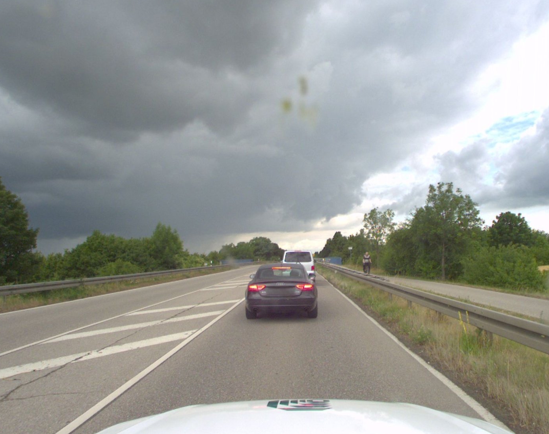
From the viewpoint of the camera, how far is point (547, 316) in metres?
8.73

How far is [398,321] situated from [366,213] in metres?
32.1

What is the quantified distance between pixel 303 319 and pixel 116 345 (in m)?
4.27

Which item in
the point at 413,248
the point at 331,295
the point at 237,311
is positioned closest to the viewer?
the point at 237,311

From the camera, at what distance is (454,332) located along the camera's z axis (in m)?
5.93

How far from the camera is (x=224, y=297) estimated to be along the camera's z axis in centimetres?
1523

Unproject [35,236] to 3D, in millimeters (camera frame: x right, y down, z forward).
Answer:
(-16595, 1429, 27604)

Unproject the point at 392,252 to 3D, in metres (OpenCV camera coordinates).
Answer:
(10.49, 3.12, 33.09)

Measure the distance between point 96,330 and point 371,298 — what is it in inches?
294

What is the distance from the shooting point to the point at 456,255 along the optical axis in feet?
74.5

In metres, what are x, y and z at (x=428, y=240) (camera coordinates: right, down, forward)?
(9.72, 1.47, 23.41)

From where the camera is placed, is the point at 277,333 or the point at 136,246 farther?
the point at 136,246

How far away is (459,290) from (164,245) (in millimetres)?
29261

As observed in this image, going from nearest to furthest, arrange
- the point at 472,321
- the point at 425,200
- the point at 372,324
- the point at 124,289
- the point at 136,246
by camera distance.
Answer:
the point at 472,321 < the point at 372,324 < the point at 124,289 < the point at 425,200 < the point at 136,246

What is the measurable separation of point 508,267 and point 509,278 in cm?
78

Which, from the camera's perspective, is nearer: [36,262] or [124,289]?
[124,289]

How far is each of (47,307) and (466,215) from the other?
2194 cm

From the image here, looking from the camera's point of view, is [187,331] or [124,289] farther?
[124,289]

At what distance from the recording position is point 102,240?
119ft

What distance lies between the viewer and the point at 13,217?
26.4m

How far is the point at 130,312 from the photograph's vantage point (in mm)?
11244

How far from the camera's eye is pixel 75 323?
30.8 feet

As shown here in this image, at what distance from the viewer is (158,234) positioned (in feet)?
126
